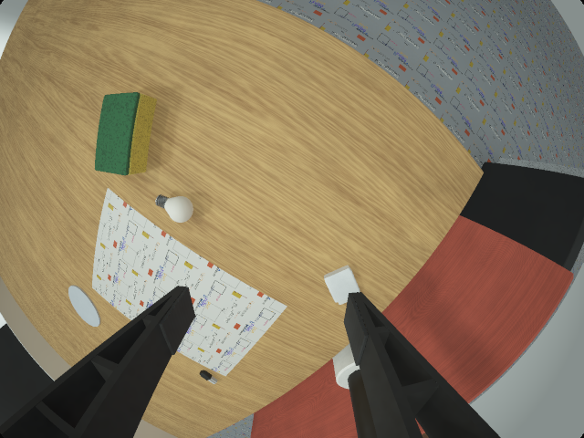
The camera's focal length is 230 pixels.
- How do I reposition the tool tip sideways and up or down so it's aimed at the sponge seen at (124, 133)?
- Left: 16.7 cm and up: 9.8 cm
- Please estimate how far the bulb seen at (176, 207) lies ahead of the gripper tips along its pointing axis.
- 13.4 cm
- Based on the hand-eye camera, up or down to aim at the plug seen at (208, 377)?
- Down
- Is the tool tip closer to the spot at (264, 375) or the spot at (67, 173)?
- The spot at (264, 375)
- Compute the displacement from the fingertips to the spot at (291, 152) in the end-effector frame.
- Right: 1.0 cm, up: 6.5 cm and forward: 16.0 cm
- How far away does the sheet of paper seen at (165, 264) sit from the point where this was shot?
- 26.4 cm
